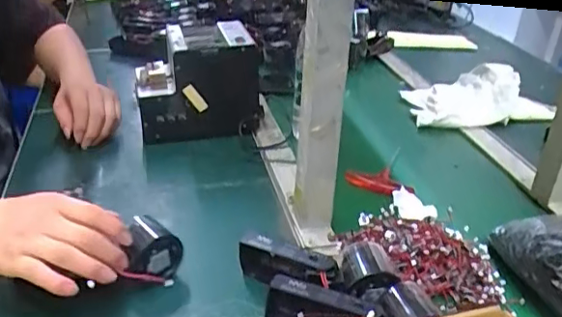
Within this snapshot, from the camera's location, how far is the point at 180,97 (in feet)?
2.622

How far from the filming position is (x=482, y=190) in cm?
76.6

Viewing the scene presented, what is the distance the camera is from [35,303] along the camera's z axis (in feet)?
1.636

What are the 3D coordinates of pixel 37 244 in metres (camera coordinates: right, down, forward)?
(-0.219, 0.077, 0.496)

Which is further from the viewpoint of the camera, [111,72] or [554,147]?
[111,72]

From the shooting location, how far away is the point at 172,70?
30.14 inches

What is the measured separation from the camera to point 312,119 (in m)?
0.566

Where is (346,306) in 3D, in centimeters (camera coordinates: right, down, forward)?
(5.8, 13.2, 49.3)

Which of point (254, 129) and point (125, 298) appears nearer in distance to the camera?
point (125, 298)

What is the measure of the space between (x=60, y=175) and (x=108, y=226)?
34.2cm

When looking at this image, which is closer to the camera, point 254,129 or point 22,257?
point 22,257

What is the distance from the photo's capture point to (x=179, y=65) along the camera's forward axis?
755mm

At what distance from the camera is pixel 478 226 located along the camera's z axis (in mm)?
735

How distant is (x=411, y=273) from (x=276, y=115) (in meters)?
0.381

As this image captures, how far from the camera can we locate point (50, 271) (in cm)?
48.9

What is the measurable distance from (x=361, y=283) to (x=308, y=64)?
0.713 feet

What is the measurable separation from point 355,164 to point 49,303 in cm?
41.2

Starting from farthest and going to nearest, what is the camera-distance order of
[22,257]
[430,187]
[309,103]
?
[430,187] > [309,103] > [22,257]

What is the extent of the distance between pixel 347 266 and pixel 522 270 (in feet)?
0.639

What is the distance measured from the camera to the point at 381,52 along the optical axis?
117.8 cm

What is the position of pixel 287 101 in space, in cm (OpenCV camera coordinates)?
(1.0, -9.4, 91.6)

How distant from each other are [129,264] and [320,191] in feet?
0.722

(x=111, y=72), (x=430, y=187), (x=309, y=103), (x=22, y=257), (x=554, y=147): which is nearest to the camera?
(x=22, y=257)
